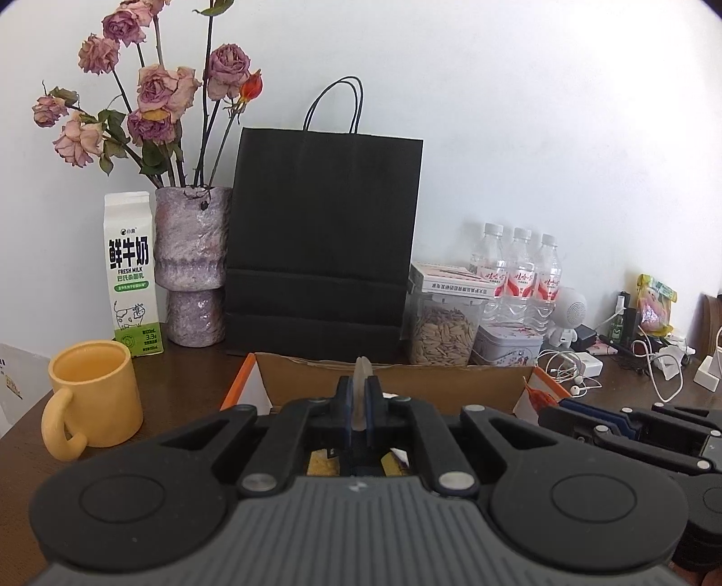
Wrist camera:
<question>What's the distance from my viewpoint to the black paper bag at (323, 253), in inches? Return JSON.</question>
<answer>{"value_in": 17.8}</answer>
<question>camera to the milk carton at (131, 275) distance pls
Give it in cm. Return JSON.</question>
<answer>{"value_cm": 38.3}</answer>
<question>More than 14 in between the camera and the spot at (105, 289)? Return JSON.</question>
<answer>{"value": true}</answer>
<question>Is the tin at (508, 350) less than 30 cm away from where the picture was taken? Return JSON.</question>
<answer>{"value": false}</answer>
